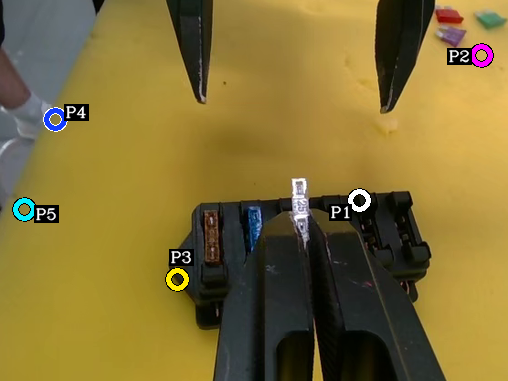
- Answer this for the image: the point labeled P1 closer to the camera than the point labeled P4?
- Yes.
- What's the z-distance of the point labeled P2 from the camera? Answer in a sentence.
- The depth of the point labeled P2 is 24.2 cm.
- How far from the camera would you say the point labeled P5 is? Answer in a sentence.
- From the lens, the point labeled P5 is about 16.4 cm away.
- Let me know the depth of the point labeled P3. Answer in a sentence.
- Relative to the camera, the point labeled P3 sits at a depth of 14.7 cm.
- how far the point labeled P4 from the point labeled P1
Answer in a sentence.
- The distance separating the point labeled P4 and the point labeled P1 is roughly 16.0 cm.
